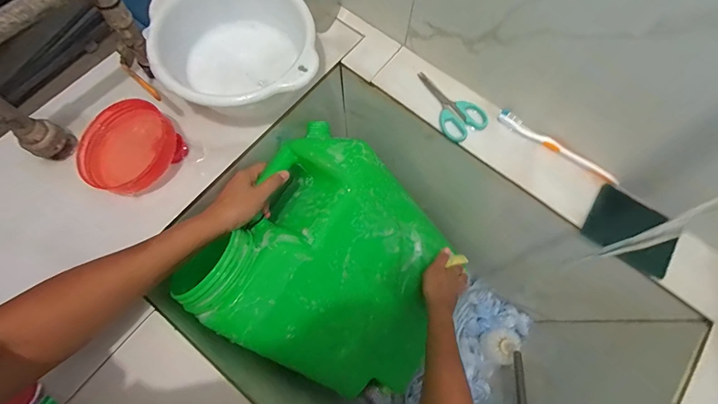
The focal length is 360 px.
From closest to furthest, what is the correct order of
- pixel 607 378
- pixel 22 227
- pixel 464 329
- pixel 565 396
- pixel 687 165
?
pixel 687 165 < pixel 22 227 < pixel 607 378 < pixel 565 396 < pixel 464 329

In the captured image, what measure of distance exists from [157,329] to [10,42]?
1.122ft

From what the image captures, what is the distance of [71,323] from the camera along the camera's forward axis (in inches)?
13.06

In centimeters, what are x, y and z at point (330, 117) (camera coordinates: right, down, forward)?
(-5.1, -15.0, 63.0)

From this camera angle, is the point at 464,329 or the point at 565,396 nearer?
the point at 565,396

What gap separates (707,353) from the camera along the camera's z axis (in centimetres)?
41.1

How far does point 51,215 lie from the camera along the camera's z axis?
1.504 feet

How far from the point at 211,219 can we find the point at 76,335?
6.51 inches

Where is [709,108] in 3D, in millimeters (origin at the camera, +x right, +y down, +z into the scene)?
(333, -89, 339)

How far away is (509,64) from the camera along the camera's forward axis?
1.483ft

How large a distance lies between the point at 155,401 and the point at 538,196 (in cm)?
52.5

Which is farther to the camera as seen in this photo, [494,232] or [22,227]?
[494,232]

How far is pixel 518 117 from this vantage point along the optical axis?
0.497 meters

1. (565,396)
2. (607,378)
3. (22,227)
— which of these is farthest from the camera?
(565,396)

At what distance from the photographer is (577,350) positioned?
605 millimetres

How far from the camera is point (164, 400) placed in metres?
0.395

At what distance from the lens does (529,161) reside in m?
0.488

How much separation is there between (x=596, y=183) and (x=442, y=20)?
0.295m

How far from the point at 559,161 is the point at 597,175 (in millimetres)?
49

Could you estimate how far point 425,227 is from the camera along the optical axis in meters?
0.591

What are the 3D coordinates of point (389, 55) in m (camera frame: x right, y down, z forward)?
(0.047, -0.224, 0.546)

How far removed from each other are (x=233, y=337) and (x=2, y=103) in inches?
14.56

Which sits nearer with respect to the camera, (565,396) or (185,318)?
(185,318)
